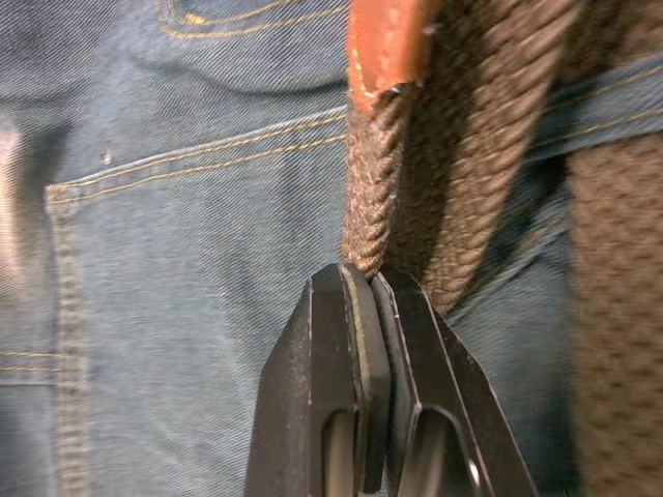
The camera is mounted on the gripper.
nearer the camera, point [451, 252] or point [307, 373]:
point [307, 373]
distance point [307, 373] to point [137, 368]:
15.1 cm
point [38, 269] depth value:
19.8 cm
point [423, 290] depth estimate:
7.6 cm
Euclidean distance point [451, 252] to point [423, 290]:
2.3 cm
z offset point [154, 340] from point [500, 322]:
6.2 cm
